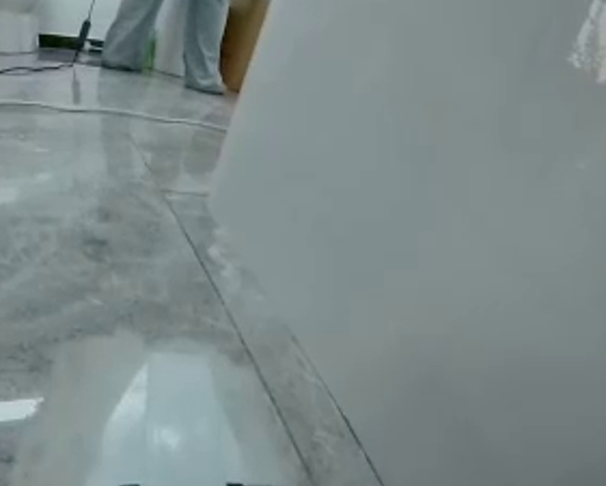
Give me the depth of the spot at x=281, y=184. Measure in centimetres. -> 30.1
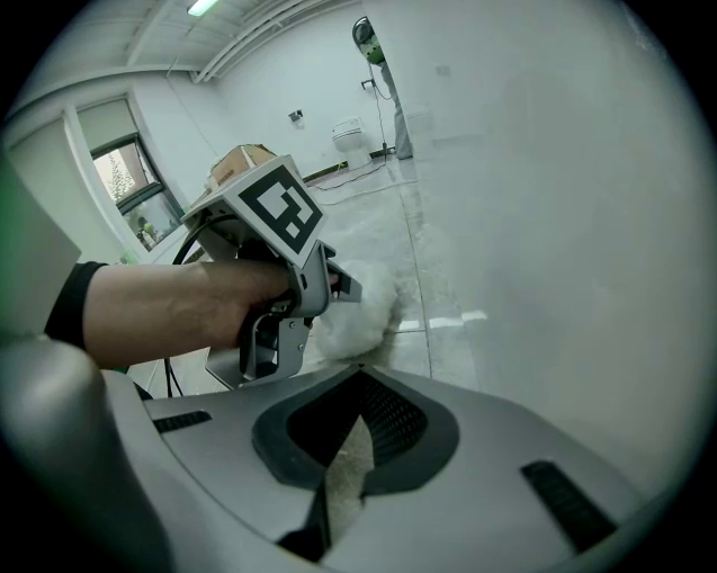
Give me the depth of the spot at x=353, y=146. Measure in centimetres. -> 160.1
